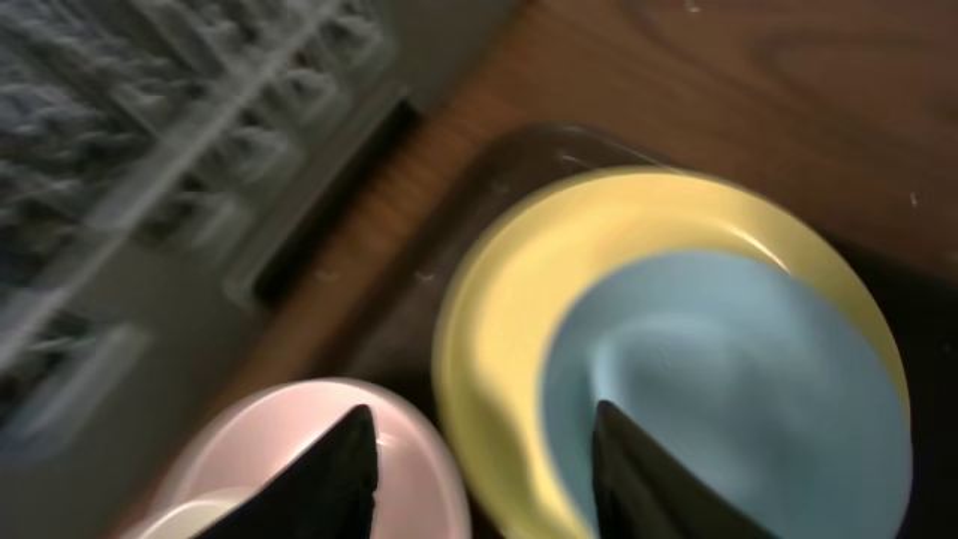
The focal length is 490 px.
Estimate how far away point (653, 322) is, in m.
0.23
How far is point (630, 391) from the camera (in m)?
0.22
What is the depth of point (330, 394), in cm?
19.7
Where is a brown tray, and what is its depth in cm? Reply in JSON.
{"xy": [380, 351], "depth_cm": 25.1}
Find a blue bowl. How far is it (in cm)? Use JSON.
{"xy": [704, 342], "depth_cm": 22.0}
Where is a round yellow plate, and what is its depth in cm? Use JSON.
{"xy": [614, 216], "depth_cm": 24.8}
